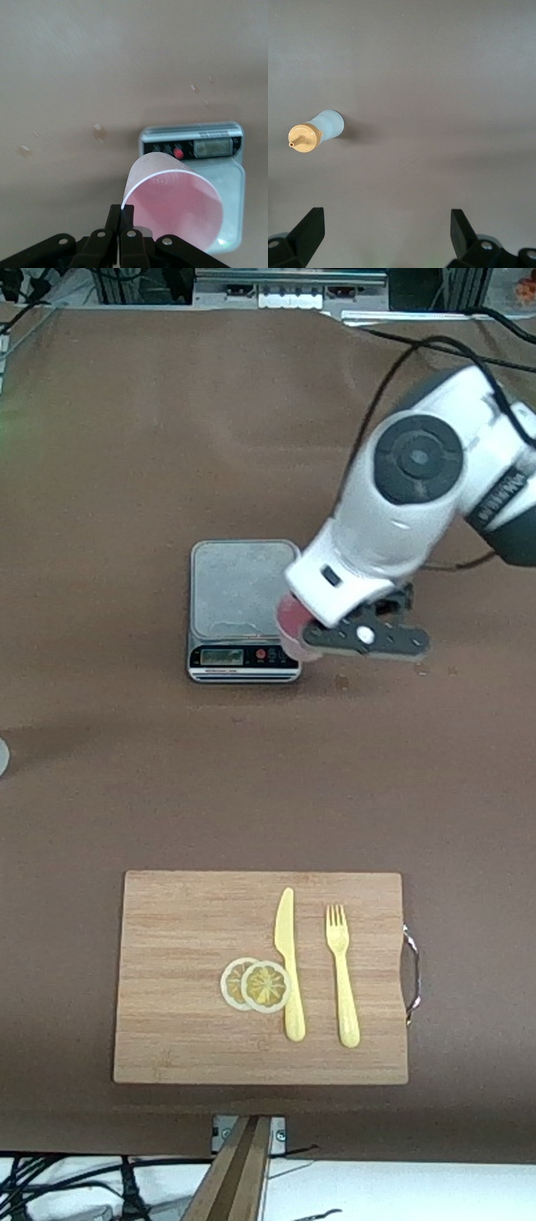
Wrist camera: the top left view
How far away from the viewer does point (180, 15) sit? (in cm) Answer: 27.7 centimetres.
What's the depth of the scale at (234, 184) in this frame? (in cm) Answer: 30.5 centimetres.
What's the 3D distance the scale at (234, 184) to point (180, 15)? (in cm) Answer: 24.0 centimetres.
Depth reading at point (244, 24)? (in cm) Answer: 28.8 centimetres.
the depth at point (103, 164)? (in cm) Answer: 31.2 centimetres.
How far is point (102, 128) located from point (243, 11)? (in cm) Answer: 24.4 centimetres.
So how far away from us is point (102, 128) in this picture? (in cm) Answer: 30.0 centimetres.
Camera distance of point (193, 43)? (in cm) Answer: 28.6 centimetres.
